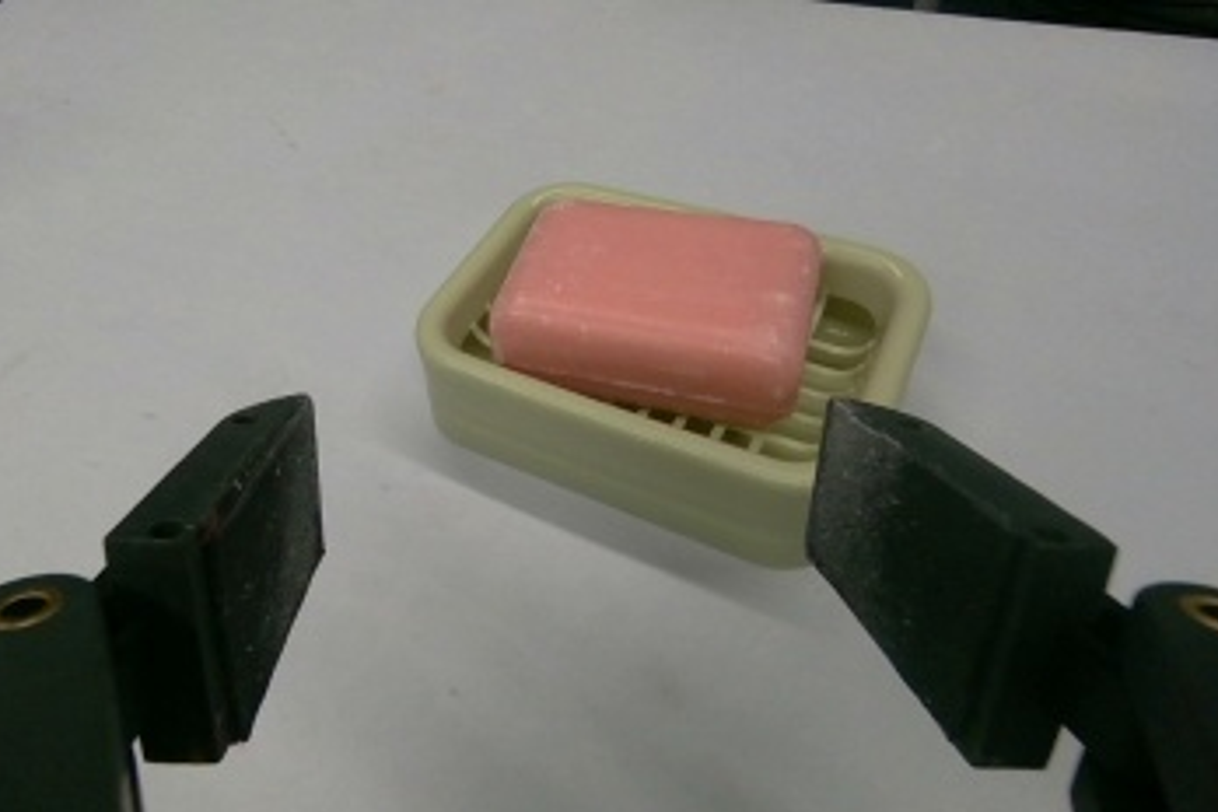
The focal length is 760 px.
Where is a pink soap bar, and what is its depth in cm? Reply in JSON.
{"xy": [649, 313], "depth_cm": 18.1}
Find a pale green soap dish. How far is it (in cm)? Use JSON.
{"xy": [712, 481], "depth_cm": 17.4}
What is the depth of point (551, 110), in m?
0.327
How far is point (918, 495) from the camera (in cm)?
8.3
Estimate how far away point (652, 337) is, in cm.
17.9
